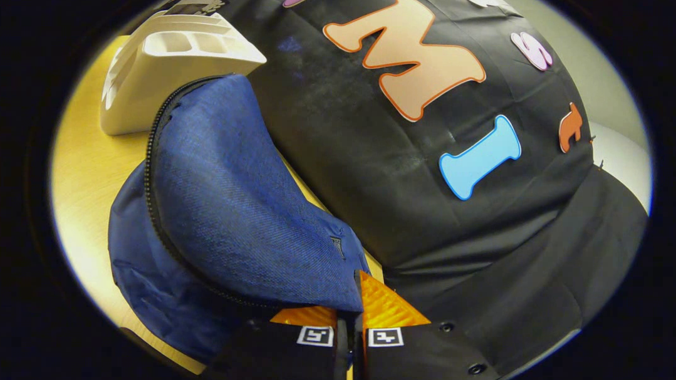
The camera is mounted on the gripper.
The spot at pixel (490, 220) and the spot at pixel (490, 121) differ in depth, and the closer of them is the spot at pixel (490, 121).
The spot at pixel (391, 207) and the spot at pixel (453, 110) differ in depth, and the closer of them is the spot at pixel (453, 110).
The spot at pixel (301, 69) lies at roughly 17 inches from the camera.
